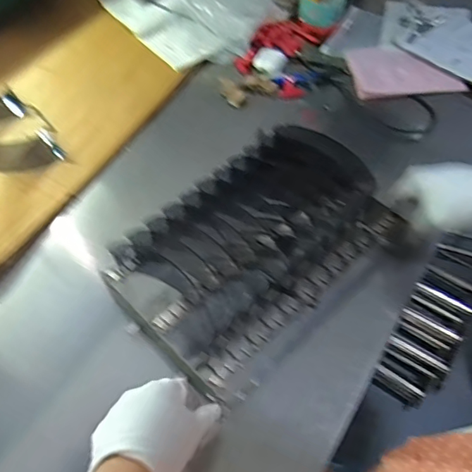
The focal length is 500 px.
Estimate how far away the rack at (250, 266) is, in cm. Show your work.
Edges: (157, 347), (356, 154)
True span ≈ 32.3 cm
Span in pixels = √((356 - 157)² + (347 - 154)²) = 277 px
Distance = focal length × true span / span in pixels = 500 × 32.3 / 277 = 58.3 cm
